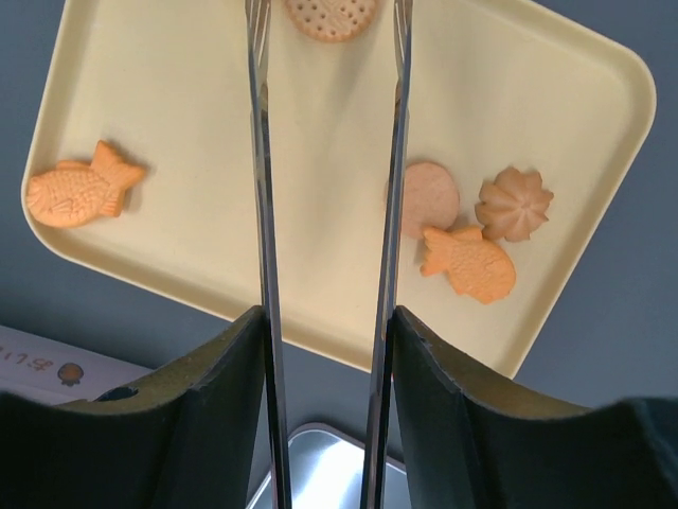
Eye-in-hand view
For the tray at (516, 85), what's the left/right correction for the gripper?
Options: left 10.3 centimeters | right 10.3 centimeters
right 10.3 centimeters
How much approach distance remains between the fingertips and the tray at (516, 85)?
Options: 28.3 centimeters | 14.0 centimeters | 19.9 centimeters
14.0 centimeters
